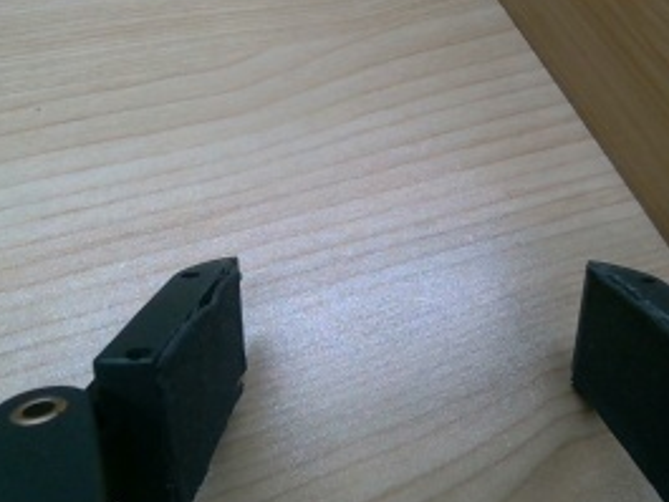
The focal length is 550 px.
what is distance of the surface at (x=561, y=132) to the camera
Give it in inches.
5.3 inches.
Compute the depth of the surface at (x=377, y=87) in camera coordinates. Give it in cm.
14.5 centimeters.
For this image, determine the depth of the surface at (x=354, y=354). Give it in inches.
4.2 inches.
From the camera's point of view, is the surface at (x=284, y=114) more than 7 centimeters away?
Yes.
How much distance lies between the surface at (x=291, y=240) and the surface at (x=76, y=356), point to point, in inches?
1.9 inches.
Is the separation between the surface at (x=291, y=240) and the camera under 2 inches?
No.
